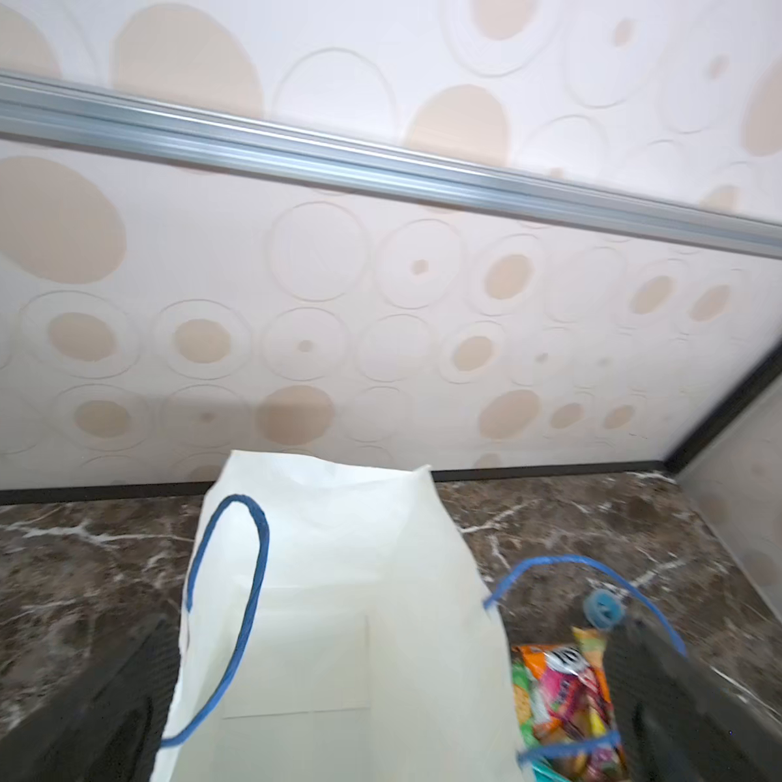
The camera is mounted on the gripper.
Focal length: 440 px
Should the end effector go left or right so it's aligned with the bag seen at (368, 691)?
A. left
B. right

A

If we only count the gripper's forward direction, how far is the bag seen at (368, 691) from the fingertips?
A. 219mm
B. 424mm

A

